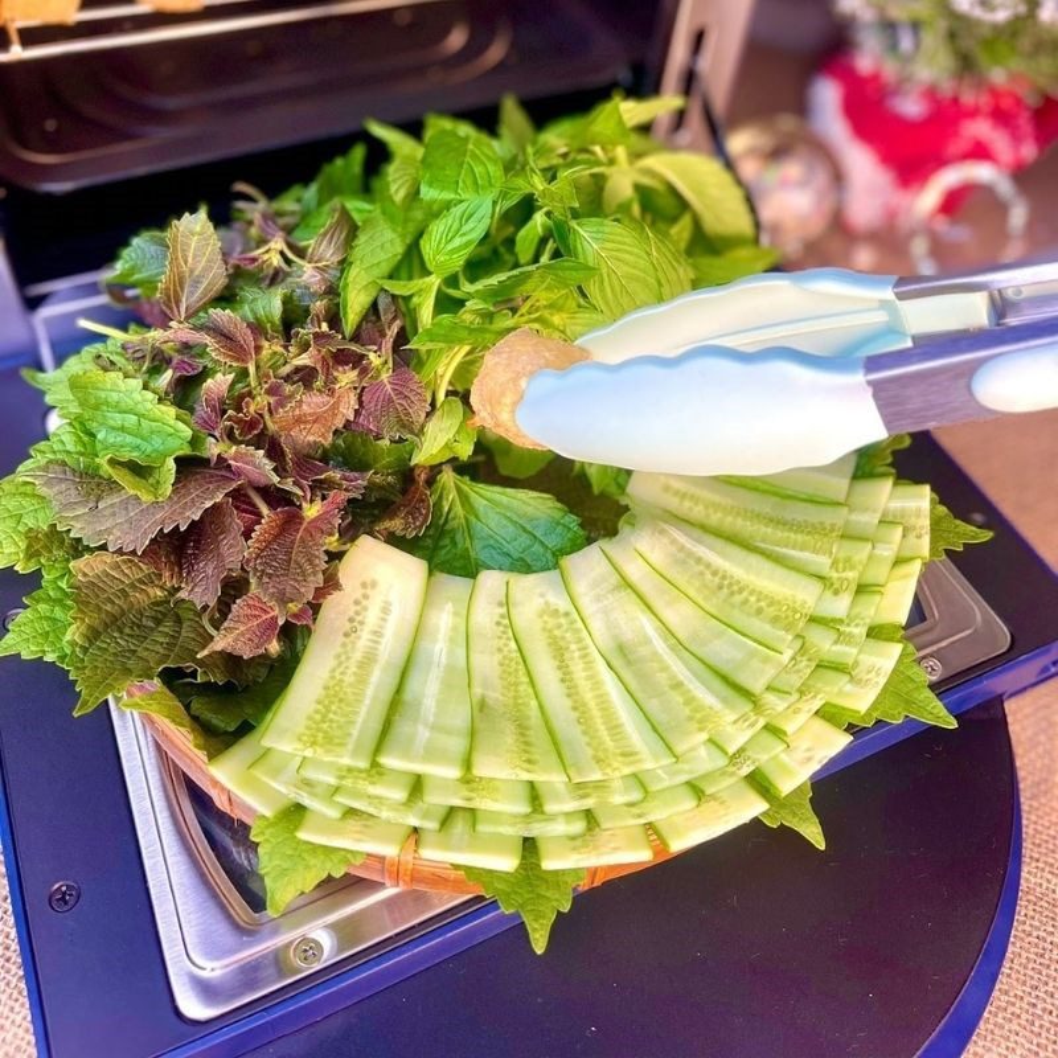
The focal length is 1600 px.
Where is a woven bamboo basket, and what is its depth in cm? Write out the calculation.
Location: (372, 865)
Opposite edges: (154, 738), (665, 857)
Span in pixels = √((665 − 154)² + (857 − 738)²) = 525 px
Physical span ≈ 18.5 cm
Distance from the camera = focal length × physical span ÷ span in pixels = 1600 × 18.5 ÷ 525 = 56.4 cm
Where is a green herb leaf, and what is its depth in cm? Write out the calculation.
Location: (123, 508)
Opposite edges: (54, 505), (237, 484)
Span in pixels = √((237 − 54)² + (505 − 484)²) = 184 px
Physical span ≈ 6.5 cm
Distance from the camera = focal length × physical span ÷ span in pixels = 1600 × 6.5 ÷ 184 = 56.5 cm
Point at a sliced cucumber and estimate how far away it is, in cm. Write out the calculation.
Location: (352, 657)
Opposite edges: (312, 755), (397, 552)
Span in pixels = √((397 − 312)² + (755 − 552)²) = 220 px
Physical span ≈ 7.8 cm
Distance from the camera = focal length × physical span ÷ span in pixels = 1600 × 7.8 ÷ 220 = 56.7 cm
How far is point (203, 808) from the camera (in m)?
0.599
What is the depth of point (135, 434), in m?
0.574
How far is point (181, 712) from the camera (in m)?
0.560
